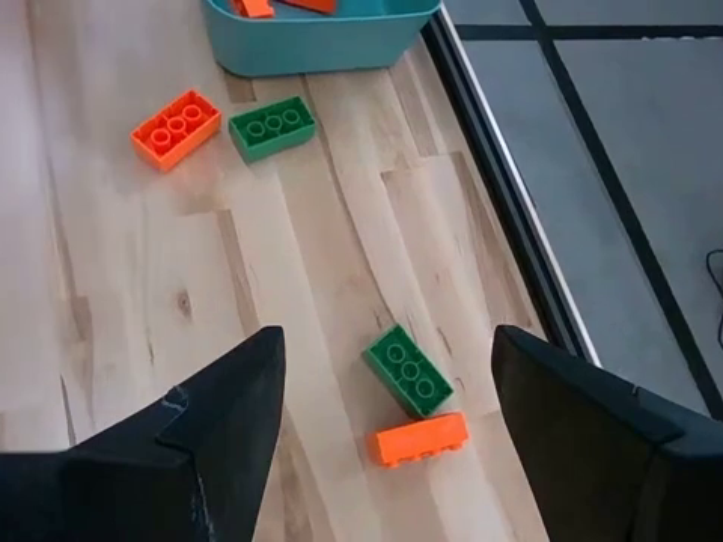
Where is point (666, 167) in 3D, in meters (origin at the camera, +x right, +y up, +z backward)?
(1.092, 0.369, -1.752)

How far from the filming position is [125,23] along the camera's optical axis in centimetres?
41.3

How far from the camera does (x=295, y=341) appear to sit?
0.360 meters

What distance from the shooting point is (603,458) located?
0.070m

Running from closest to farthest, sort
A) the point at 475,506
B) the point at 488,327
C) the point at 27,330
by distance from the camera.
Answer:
1. the point at 27,330
2. the point at 475,506
3. the point at 488,327

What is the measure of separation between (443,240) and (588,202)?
1366 millimetres

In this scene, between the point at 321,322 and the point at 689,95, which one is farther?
the point at 689,95

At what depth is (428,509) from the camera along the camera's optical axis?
0.345 meters

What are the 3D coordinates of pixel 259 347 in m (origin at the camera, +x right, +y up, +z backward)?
(-0.019, -0.014, -0.092)

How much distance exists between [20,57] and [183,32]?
129 mm

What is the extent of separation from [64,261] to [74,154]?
0.086 meters

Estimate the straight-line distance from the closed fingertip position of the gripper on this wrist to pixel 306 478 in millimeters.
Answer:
257

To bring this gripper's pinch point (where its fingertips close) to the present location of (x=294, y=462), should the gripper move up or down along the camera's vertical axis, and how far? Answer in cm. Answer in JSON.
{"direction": "down", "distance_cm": 11.3}

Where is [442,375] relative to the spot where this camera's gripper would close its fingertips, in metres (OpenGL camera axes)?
(0.049, -0.058, -0.246)

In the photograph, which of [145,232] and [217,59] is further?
[217,59]

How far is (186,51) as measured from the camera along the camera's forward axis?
41.8 centimetres

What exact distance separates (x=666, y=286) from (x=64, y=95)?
1700 mm

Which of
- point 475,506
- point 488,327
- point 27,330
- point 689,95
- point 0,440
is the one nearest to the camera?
point 0,440

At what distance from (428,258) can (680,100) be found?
6.619ft

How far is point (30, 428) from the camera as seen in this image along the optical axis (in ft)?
0.980

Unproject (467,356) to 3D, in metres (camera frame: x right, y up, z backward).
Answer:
(0.084, -0.067, -0.392)

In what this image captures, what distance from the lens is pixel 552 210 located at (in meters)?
1.548

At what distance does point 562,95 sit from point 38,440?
186.0 centimetres

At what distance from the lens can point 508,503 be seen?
0.361 meters

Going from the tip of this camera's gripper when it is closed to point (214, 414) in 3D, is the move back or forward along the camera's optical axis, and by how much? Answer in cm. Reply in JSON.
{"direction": "back", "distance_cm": 4.4}

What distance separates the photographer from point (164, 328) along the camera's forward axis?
0.339m

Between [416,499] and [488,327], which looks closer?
[416,499]
